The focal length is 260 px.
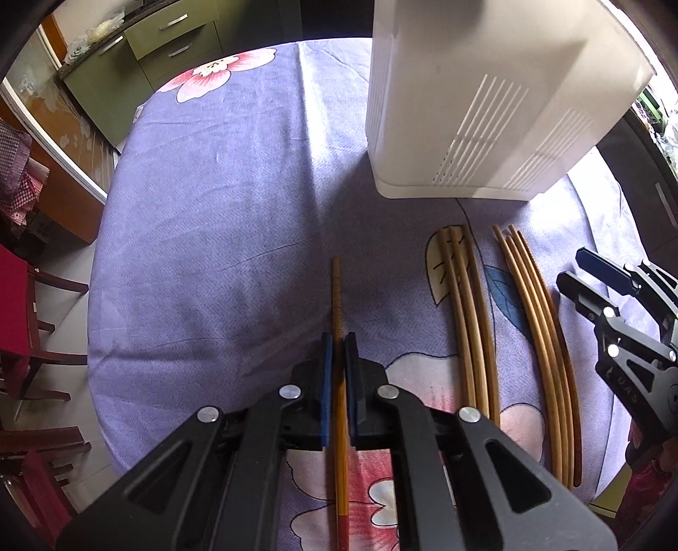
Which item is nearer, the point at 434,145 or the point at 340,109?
the point at 434,145

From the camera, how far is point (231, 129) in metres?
0.173

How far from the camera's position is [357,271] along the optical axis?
0.456ft

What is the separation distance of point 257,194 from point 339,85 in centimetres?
13.5

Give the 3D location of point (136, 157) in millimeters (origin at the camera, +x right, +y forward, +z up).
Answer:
(-189, 172, 114)

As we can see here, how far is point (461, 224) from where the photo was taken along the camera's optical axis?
14.8 cm

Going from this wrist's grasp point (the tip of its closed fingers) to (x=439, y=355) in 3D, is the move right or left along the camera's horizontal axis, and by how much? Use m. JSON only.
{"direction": "right", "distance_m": 0.055}

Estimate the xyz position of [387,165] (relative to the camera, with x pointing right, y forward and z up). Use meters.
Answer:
(0.026, 0.121, 0.057)

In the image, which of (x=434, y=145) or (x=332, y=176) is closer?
(x=434, y=145)

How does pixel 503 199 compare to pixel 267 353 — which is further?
pixel 503 199

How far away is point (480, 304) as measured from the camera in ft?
0.435

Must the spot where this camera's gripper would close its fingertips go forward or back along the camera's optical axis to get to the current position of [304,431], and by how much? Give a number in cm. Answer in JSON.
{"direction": "back", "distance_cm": 6.3}

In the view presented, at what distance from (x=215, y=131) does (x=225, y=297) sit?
142 millimetres

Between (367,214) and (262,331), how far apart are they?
0.088 m

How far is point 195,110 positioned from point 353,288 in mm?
226

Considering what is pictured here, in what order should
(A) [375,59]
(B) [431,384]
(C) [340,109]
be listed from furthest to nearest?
(C) [340,109] > (B) [431,384] > (A) [375,59]

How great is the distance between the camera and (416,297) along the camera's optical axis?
5.32 inches

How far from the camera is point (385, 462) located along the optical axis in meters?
0.110

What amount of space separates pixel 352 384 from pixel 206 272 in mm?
105

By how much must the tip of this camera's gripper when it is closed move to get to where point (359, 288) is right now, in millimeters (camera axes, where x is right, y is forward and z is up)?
(12, 6, 29)

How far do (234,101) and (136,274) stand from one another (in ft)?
0.560

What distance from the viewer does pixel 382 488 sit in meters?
0.105

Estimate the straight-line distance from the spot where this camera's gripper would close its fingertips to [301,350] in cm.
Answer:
1.8

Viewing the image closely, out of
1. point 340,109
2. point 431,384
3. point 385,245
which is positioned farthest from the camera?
point 340,109

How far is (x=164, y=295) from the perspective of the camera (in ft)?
0.443

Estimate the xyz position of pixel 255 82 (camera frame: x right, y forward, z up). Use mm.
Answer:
(-80, 194, 193)

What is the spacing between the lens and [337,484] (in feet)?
0.347
